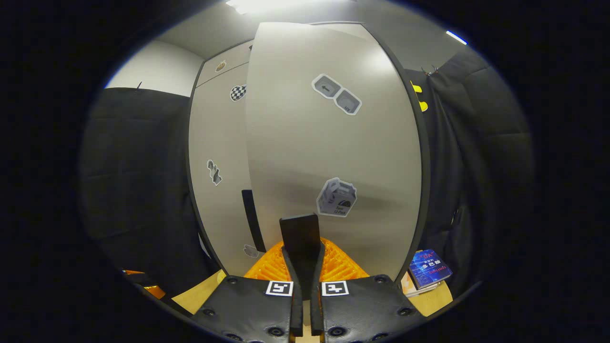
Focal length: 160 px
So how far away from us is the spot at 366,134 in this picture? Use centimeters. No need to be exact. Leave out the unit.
13
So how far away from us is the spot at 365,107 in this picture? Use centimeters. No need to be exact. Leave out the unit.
12
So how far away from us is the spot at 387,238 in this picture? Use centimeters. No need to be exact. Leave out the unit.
14
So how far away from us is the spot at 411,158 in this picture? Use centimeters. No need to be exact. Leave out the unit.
12
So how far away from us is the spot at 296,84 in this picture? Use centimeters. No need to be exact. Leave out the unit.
13
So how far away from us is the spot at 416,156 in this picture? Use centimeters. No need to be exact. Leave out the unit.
12
